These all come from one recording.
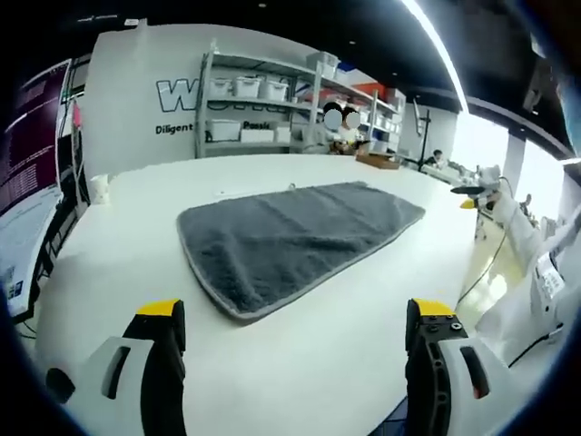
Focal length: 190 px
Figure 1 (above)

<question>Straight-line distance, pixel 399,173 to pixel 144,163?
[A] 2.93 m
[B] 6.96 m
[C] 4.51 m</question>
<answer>A</answer>
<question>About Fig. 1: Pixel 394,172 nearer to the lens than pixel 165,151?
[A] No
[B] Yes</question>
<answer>B</answer>
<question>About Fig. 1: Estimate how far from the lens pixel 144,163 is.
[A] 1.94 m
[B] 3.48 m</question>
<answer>A</answer>
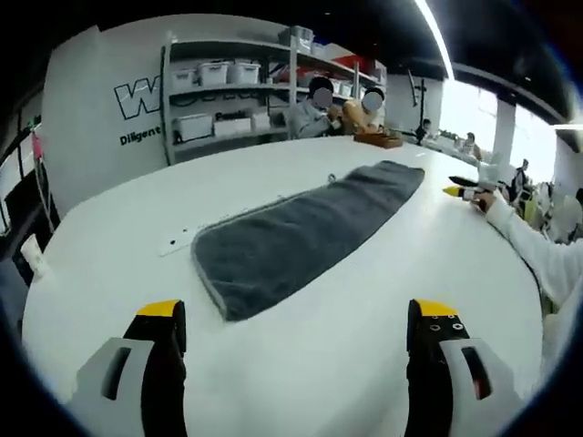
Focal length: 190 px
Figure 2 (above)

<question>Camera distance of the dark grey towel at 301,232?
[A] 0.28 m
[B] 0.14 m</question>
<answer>A</answer>
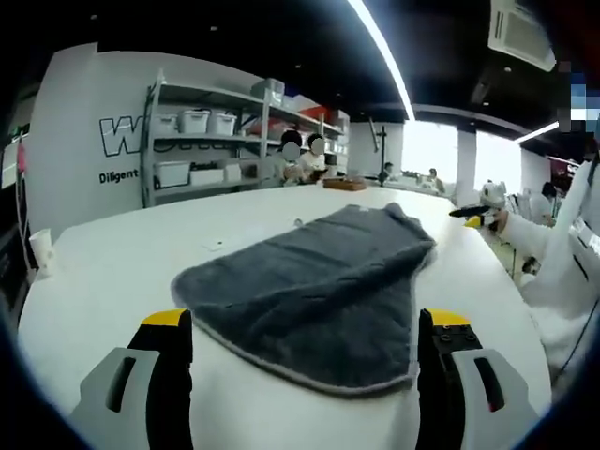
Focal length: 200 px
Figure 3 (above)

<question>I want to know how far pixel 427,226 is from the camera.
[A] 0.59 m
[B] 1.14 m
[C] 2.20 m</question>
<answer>A</answer>
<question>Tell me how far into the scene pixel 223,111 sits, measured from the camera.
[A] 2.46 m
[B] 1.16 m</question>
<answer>A</answer>
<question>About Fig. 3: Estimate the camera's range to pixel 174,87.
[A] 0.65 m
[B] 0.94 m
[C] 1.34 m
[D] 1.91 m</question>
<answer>C</answer>
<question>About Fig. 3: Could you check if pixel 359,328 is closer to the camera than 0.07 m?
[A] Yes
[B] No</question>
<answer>B</answer>
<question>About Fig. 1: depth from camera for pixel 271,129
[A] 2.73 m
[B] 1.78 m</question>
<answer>A</answer>
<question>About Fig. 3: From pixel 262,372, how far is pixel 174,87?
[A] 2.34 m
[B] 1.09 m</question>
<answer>A</answer>
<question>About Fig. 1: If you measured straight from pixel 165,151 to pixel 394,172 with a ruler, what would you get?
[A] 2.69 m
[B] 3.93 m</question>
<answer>A</answer>
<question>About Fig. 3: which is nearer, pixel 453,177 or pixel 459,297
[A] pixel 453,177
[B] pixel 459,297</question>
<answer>B</answer>
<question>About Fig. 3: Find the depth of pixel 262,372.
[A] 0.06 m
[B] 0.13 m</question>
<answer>B</answer>
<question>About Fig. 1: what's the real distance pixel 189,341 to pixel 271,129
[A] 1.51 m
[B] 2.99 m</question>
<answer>B</answer>
